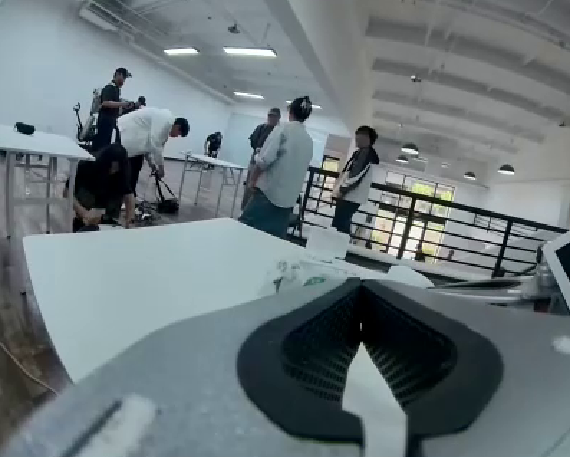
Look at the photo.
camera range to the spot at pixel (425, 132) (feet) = 15
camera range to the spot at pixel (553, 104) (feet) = 5
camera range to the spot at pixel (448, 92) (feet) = 10
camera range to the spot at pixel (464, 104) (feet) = 11
